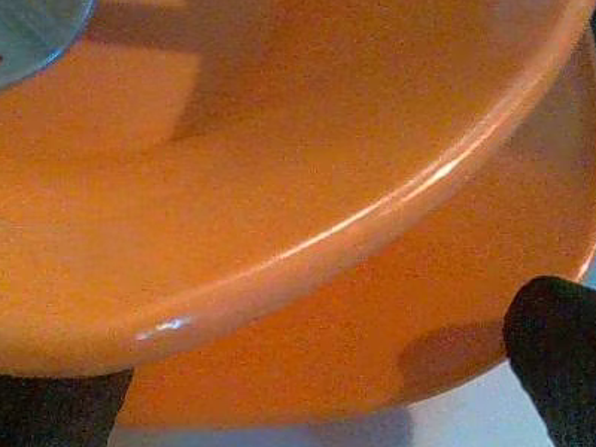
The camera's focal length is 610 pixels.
Check whether the distance from the camera to the surface at (x=46, y=432) exceeds 4 inches. Reply YES or NO.
NO.
how far is the surface at (x=146, y=40) from the surface at (x=526, y=298) in real life
Measure in inches.
3.7
How much extra distance from the camera does the surface at (x=526, y=298) have compared with the surface at (x=400, y=227), in inches?
1.2
Assess if the surface at (x=45, y=49) is at a larger distance from the camera than the surface at (x=146, y=40). Reply YES or NO.
NO.
